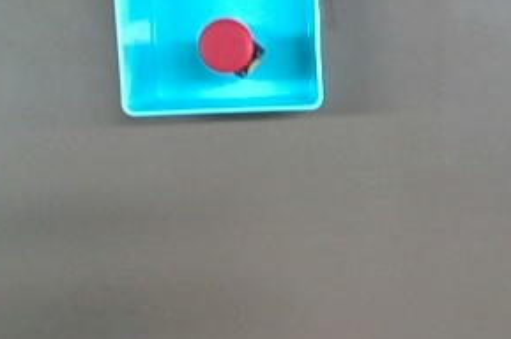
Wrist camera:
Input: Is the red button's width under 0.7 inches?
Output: no
